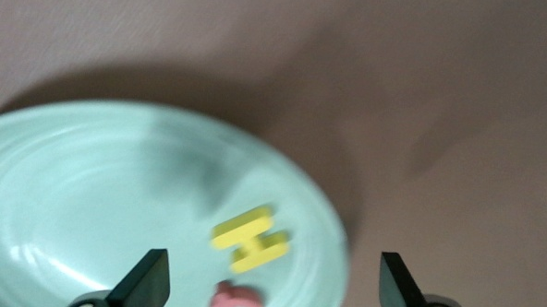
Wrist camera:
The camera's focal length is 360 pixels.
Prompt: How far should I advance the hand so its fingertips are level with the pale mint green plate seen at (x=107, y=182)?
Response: 0.5 centimeters

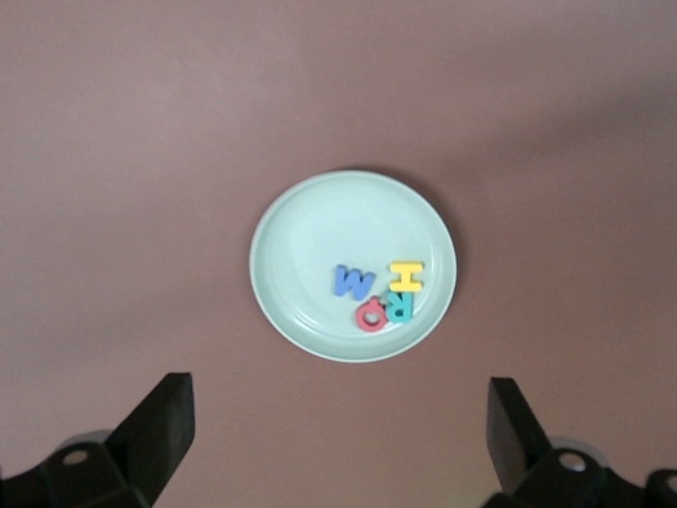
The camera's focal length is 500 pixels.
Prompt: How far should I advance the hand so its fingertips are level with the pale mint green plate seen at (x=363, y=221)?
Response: 33.6 centimeters

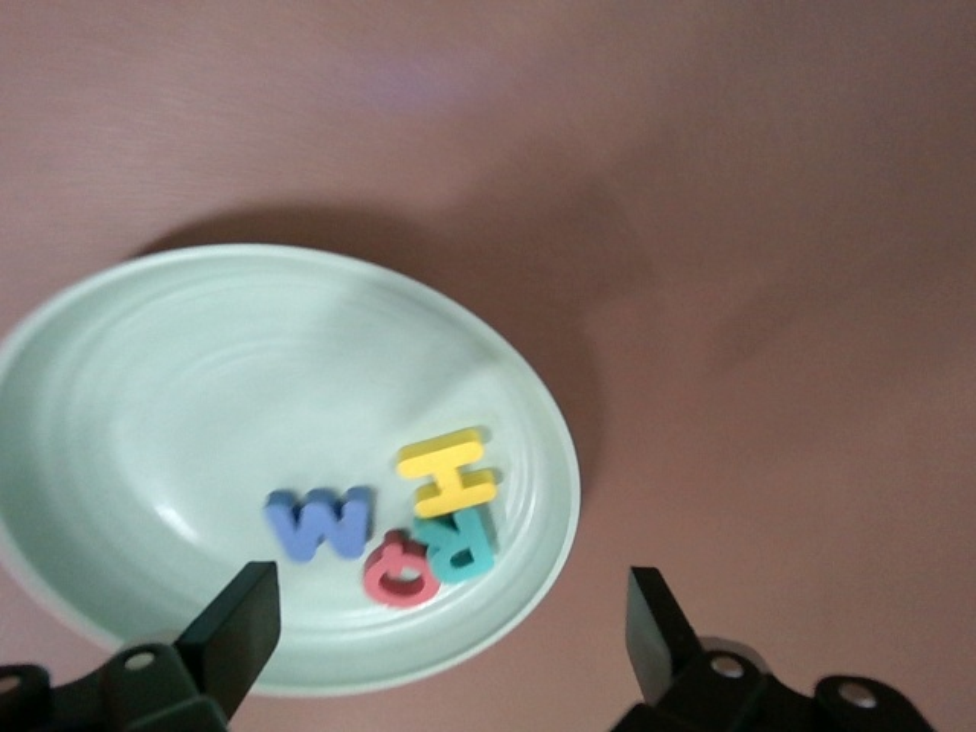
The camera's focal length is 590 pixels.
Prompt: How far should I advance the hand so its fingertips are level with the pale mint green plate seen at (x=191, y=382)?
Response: 4.2 centimeters

